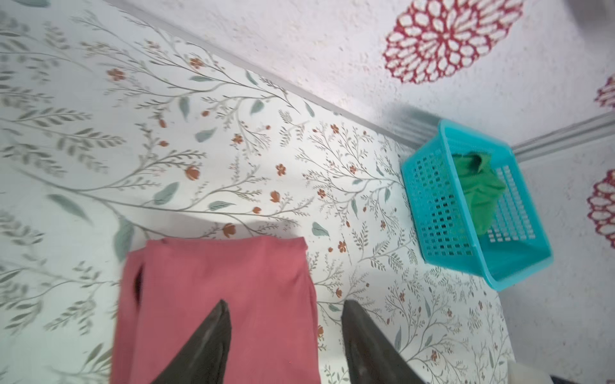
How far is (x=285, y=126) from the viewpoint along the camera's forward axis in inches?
13.24

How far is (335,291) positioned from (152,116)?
0.308 m

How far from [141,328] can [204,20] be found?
0.355m

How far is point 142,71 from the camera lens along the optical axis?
0.253m

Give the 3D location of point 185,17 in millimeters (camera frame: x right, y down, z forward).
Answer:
(-145, -225, 299)

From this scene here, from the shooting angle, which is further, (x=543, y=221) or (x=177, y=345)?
(x=543, y=221)

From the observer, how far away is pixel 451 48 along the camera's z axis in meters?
0.339

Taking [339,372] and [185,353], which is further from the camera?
[339,372]

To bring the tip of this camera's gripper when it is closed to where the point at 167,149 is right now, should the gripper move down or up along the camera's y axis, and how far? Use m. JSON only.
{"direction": "up", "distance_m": 0.094}

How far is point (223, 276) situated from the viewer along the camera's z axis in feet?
0.685

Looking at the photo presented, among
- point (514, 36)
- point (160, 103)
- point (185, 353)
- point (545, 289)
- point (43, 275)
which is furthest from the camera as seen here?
point (545, 289)

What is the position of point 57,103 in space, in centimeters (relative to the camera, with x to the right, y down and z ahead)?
(-22.3, -7.8, 20.6)

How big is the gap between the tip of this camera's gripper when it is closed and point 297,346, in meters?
0.174

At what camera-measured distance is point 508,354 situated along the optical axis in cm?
46.7

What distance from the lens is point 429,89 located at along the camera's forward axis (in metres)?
0.412

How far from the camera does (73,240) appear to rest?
0.185 meters

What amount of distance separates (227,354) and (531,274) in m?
0.538

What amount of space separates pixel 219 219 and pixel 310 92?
0.271 metres

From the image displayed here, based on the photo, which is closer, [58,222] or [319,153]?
[58,222]

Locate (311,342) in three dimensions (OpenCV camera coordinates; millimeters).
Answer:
(23, 160, 241)

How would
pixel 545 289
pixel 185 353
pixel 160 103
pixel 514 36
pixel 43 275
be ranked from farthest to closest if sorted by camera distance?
pixel 545 289 → pixel 514 36 → pixel 160 103 → pixel 43 275 → pixel 185 353

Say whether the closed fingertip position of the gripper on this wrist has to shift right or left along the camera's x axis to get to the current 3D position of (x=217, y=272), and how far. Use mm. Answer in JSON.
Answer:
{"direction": "left", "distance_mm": 69}

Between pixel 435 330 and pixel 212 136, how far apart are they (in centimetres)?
47.2

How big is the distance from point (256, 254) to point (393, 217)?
0.288 m

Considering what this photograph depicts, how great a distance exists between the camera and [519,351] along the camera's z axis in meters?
0.503

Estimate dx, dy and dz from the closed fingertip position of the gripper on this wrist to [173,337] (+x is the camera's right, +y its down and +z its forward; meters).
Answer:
(-0.097, 0.065, 0.088)

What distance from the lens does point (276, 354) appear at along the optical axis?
22.0 centimetres
